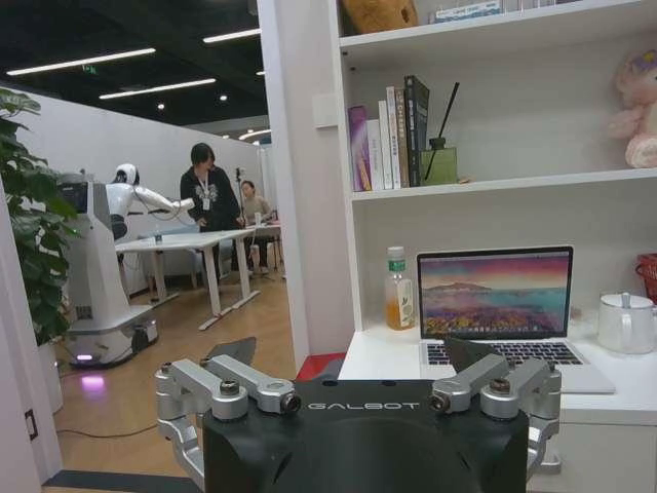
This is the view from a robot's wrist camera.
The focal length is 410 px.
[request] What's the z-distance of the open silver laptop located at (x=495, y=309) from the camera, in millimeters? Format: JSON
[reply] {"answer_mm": 844}
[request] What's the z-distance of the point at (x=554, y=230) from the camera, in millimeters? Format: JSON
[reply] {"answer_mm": 1106}
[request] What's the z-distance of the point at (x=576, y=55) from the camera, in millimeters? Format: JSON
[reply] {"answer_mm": 1022}
